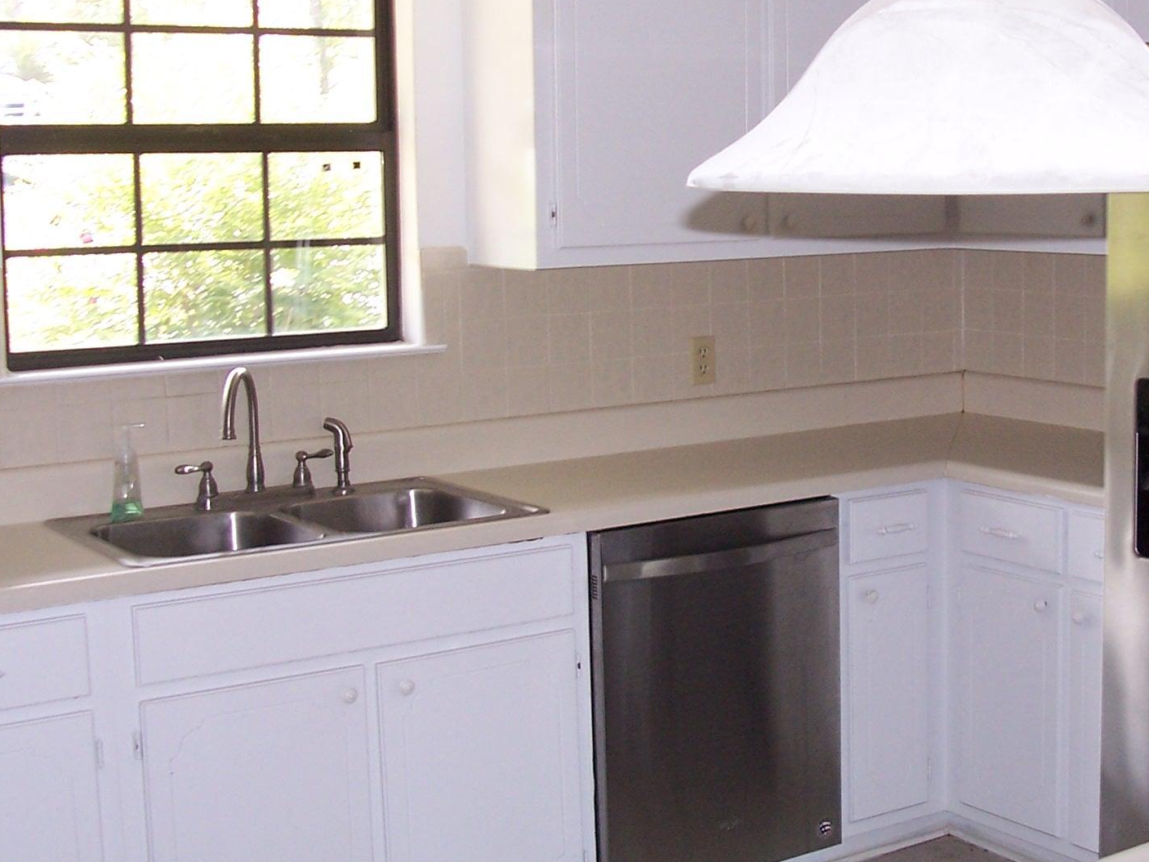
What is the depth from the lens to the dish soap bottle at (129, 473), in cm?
368.3
